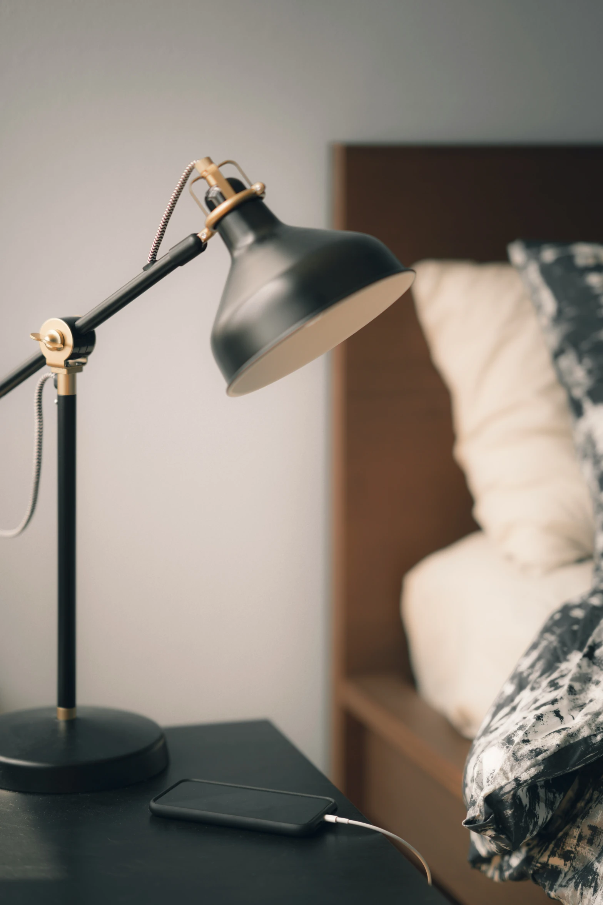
the white charging cable range from camera = 35 in
the white pillow at x=507, y=413 distance from viewpoint = 56 in
direct distance the white charging cable at x=384, y=833–the black smartphone at x=243, y=806 = 4 in
pixel x=288, y=524 or the black smartphone in front = The black smartphone
camera-to-lamp stem distance = 39 in
the braided fabric cord at x=169, y=213 depth (from camera) = 38 in
distance from camera to pixel x=290, y=696 = 59 in
